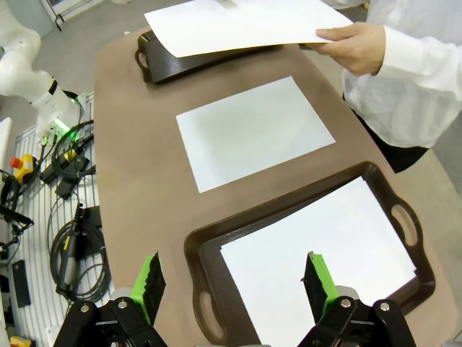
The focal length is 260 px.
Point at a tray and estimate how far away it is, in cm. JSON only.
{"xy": [212, 278], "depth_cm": 42.1}
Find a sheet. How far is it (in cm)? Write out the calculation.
Location: (246, 133)
Endpoints: (187, 154), (313, 108)
Span in pixels = √((313 − 187)² + (154 − 108)²) = 134 px
Actual span ≈ 29.5 cm
Depth = focal length × actual span / span in pixels = 260 × 29.5 / 134 = 57.2 cm
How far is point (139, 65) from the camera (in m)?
0.657
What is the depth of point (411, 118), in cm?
50.8
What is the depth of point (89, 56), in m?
2.294
